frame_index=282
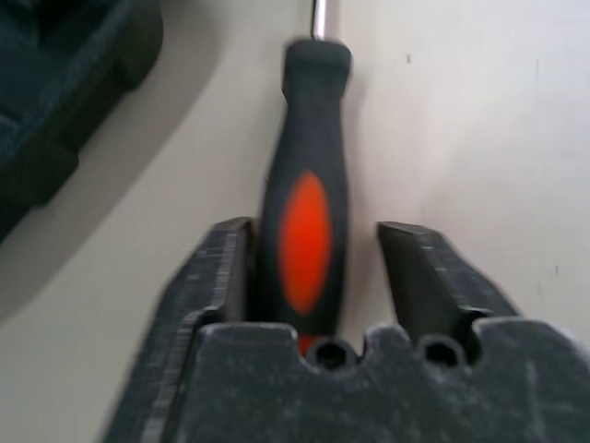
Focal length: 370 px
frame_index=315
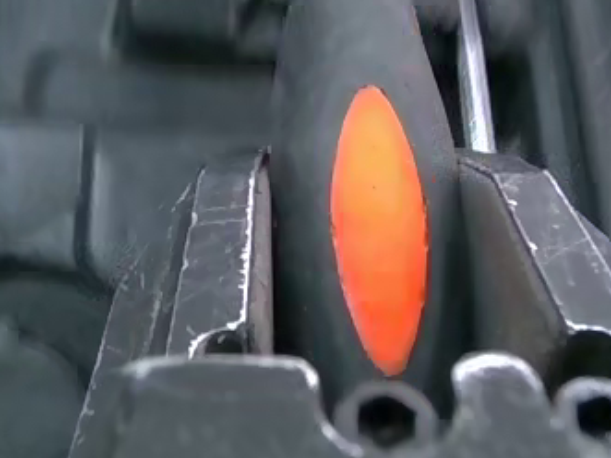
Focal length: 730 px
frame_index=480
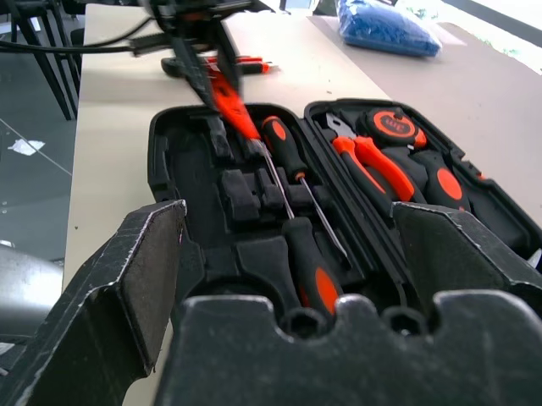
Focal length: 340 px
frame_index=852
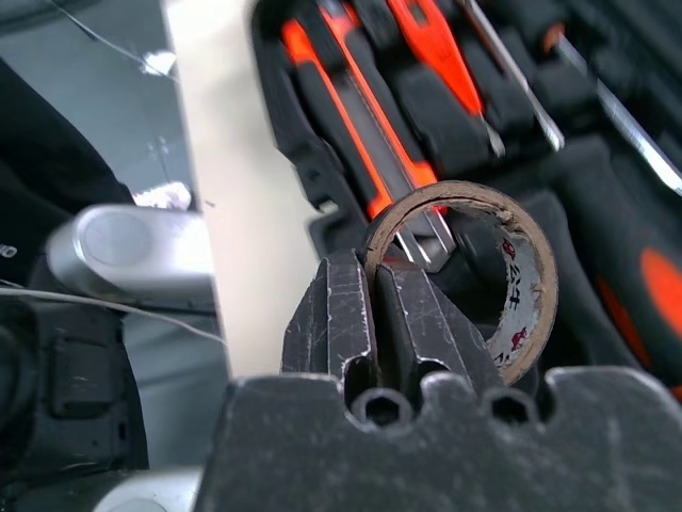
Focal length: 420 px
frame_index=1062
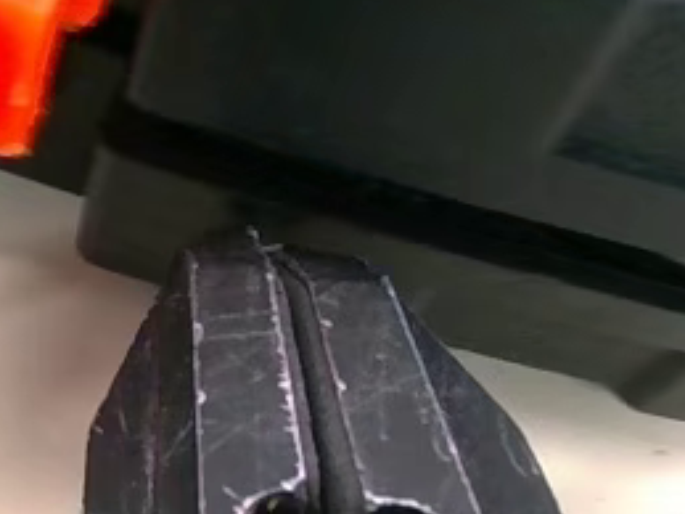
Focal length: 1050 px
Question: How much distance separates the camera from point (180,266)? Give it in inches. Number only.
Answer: 3.3

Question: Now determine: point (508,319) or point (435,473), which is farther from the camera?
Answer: point (508,319)

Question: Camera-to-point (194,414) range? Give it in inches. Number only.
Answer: 2.6

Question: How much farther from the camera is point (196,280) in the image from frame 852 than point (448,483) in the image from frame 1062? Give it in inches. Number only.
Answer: 13.6

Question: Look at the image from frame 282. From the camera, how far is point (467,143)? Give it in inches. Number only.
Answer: 4.2

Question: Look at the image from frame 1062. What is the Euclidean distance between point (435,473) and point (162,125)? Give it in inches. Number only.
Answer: 1.6

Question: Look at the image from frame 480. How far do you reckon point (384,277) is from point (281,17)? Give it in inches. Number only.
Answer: 23.2

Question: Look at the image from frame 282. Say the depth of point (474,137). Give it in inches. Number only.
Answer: 4.3

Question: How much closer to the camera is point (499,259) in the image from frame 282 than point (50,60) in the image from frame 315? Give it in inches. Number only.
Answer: 0.8

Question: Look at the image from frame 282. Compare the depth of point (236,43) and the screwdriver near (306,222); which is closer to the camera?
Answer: screwdriver near (306,222)

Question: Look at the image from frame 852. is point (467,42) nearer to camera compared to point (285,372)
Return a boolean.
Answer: false

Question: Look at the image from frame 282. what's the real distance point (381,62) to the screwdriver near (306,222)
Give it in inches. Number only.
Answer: 2.3

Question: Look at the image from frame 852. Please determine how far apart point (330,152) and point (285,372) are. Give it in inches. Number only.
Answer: 4.3

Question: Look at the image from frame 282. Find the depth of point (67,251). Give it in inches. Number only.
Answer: 4.0

